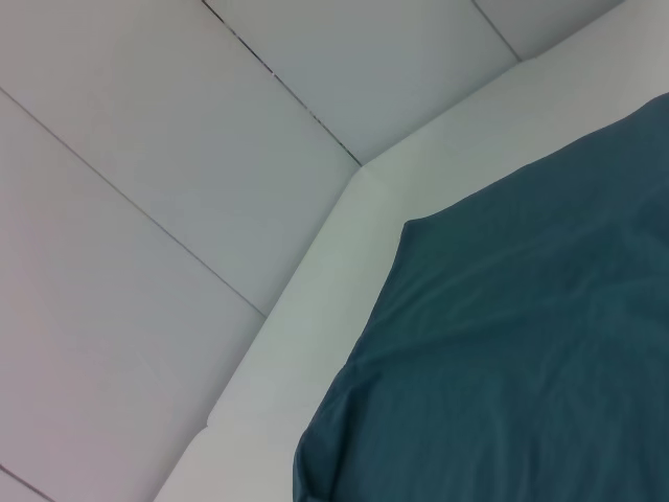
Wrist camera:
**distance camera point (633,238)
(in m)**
approx. 0.469 m

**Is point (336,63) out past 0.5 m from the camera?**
yes

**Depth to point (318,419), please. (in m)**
approx. 0.593 m

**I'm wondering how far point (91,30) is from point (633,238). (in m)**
approx. 0.816 m

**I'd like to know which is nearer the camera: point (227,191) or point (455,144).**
point (455,144)

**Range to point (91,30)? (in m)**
approx. 0.944 m

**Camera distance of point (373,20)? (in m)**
approx. 0.977 m

